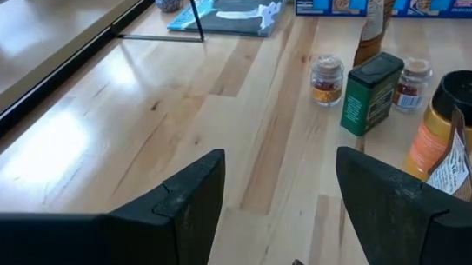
So is the packet at (452, 178) left of the fingers, or right of them? Answer: Right.
Along the tool's pointing axis, how far past the tip is the packet at (452, 178)? Answer: ~69 millimeters.
by how far is the packet at (452, 178) above or below the gripper axis in the wrist cam image Answer: 54 millimeters down.
